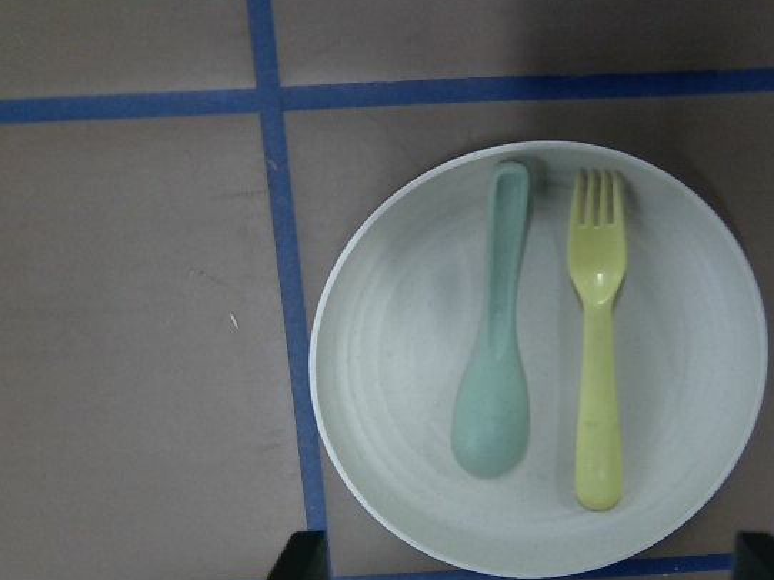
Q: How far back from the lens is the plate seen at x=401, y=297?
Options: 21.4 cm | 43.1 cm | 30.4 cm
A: 30.4 cm
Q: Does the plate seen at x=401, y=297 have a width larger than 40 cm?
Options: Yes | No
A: No
